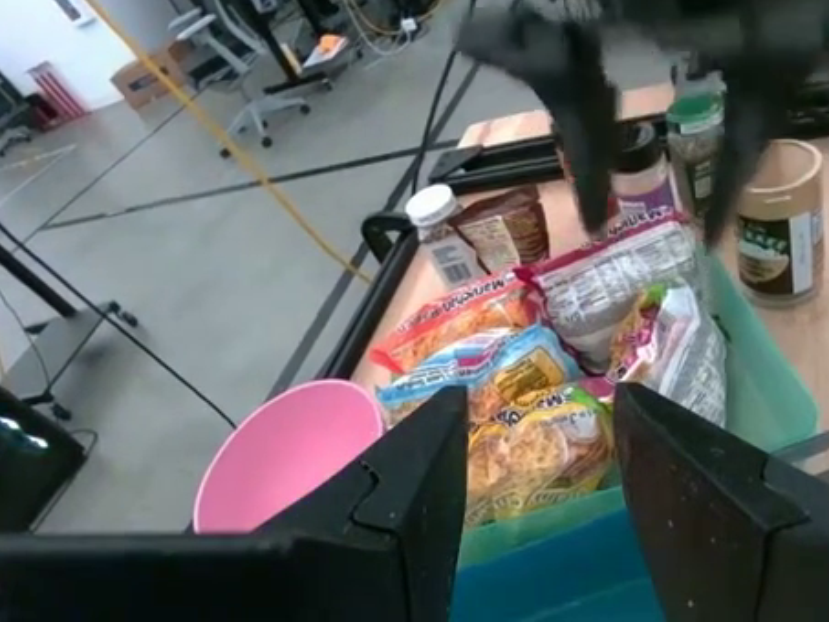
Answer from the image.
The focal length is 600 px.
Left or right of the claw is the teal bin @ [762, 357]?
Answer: Looks like right.
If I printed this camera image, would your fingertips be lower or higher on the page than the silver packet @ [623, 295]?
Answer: The fingertips are lower in the camera image.
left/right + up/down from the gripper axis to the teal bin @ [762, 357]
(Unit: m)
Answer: Aligning the claw with the teal bin @ [762, 357] in gripper coordinates takes 0.163 metres right and 0.103 metres down.
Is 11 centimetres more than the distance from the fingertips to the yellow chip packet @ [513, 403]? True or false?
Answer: False.
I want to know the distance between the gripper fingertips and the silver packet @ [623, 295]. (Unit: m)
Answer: Looks like 0.293 metres.
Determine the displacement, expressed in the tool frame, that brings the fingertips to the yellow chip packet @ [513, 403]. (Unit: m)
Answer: You'd move 0.008 metres right, 0.124 metres down and 0.215 metres forward.
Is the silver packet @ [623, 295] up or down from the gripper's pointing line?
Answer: To aim directly at the silver packet @ [623, 295], the end effector must shift, in its own frame, down.
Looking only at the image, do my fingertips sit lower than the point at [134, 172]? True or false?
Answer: True.
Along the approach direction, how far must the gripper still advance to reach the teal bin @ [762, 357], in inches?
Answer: 9.2 inches or so.
